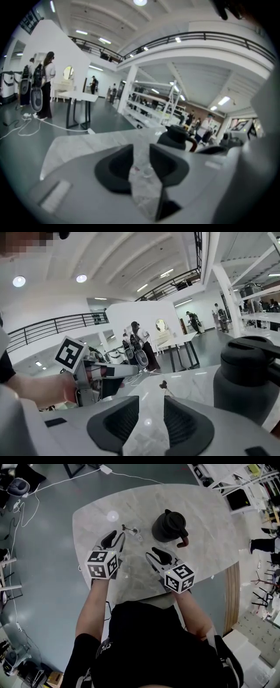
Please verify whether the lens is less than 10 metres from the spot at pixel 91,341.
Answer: yes
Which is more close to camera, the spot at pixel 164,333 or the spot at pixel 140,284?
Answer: the spot at pixel 164,333
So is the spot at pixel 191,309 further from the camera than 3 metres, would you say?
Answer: yes
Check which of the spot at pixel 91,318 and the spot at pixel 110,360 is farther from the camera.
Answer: the spot at pixel 91,318
